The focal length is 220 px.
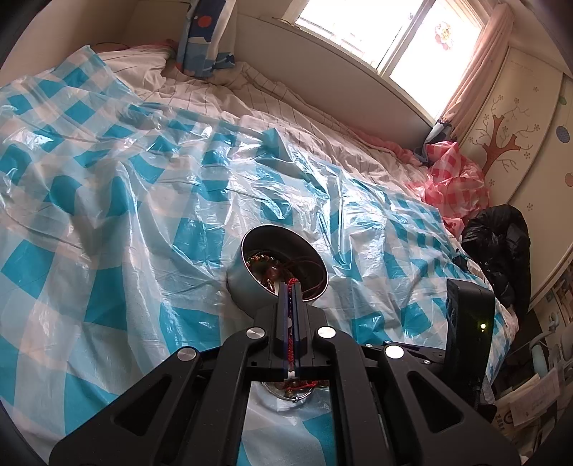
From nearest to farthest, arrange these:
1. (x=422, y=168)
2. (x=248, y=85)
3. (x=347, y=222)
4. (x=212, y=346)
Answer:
(x=212, y=346) → (x=347, y=222) → (x=248, y=85) → (x=422, y=168)

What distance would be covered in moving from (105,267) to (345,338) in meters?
0.20

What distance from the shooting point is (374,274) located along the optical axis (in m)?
0.32

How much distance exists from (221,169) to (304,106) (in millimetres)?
752

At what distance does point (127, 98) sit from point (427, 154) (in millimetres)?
1491

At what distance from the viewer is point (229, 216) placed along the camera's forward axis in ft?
0.92

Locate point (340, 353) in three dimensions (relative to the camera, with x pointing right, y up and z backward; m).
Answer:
(0.019, -0.041, -0.065)

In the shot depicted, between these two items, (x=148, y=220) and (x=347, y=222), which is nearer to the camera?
(x=148, y=220)

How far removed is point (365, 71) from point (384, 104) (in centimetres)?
22.8

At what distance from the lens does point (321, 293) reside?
20.9 centimetres

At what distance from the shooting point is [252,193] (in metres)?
0.35

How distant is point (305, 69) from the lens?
84.8 cm

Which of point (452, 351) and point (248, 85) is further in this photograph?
point (248, 85)

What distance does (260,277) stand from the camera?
22.5 centimetres

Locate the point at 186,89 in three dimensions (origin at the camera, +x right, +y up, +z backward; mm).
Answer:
(-331, 486, -576)

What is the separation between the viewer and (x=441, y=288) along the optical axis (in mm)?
385

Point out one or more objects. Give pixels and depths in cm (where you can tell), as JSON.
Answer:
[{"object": "blue patterned pillow", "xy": [204, 47]}, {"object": "tin", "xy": [244, 283], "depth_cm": 19.3}, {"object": "black bag", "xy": [501, 244]}, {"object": "pink checked cloth", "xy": [455, 179], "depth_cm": 90.3}]

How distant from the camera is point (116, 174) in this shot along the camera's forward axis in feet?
0.64
